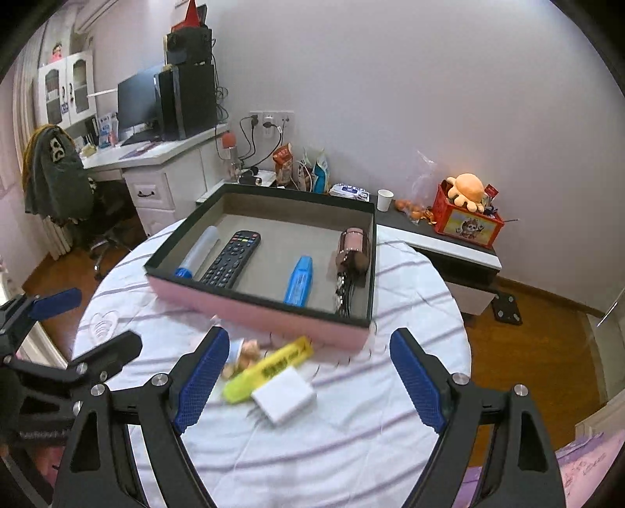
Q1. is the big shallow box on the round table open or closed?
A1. It's open at the top.

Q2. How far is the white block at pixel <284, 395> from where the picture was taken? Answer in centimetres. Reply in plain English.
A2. Approximately 20cm.

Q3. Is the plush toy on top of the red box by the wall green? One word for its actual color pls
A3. Orange

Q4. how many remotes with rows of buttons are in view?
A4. just one

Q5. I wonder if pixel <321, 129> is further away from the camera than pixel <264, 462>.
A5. Yep

